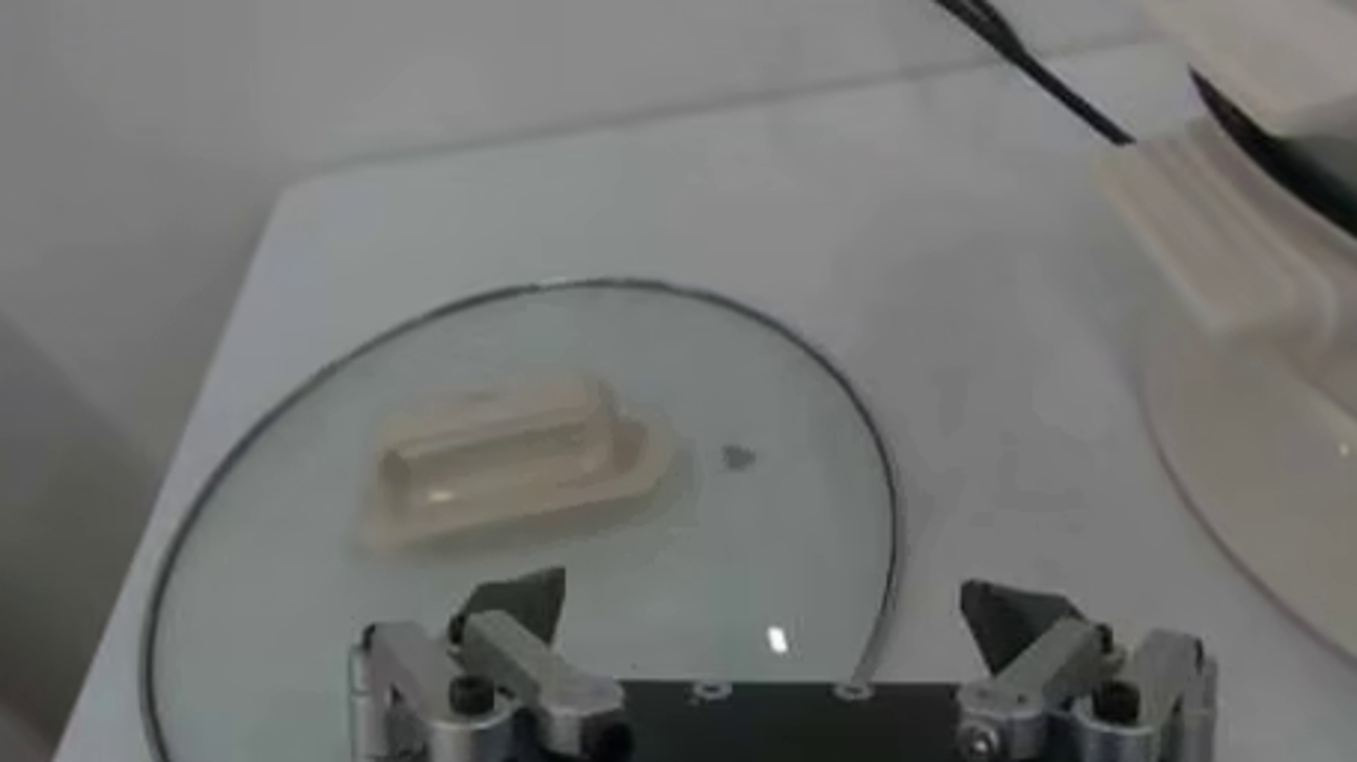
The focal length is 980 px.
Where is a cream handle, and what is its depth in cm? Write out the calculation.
Location: (495, 462)
Endpoints: (367, 488), (651, 421)
Size in pixels = √((651 - 367)² + (488 - 421)²) = 292 px
Actual size ≈ 10.1 cm
Depth = focal length · actual size / size in pixels = 980 · 10.1 / 292 = 33.9 cm
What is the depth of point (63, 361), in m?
0.634
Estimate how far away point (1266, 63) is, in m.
0.202
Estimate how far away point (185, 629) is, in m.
0.350
